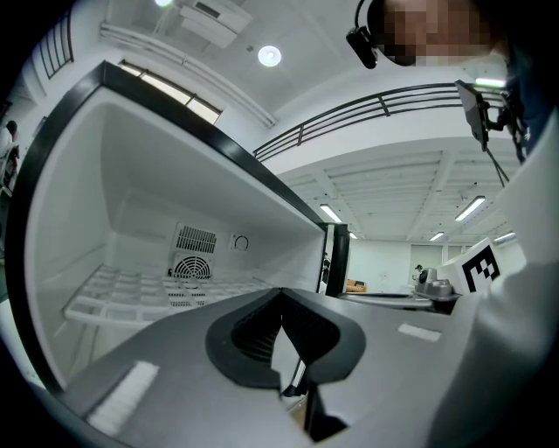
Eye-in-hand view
From where this photo was taken, how far away is the point at (389, 228)? Don't use digits. -> one hundred forty inches
Out of the point at (198, 244) and the point at (182, 122), which one is the farther away? -> the point at (198, 244)
Which of these two is further from the camera: the point at (194, 176), the point at (286, 227)? -> the point at (286, 227)
Depth-wise, which is further back, the round fan vent seen at (192, 268) or the point at (167, 161)? -> the round fan vent seen at (192, 268)
Tell me how far into the scene the point at (351, 190) sits, measured from the camera. Don't use digits. -> ninety-five inches
Tell me how far it is between the point at (182, 122) and the round fan vent seen at (192, 268). Don't use digits. -> eleven inches
distance from the point at (194, 176) to the point at (351, 190)? Don't use digits. -> one hundred twelve inches
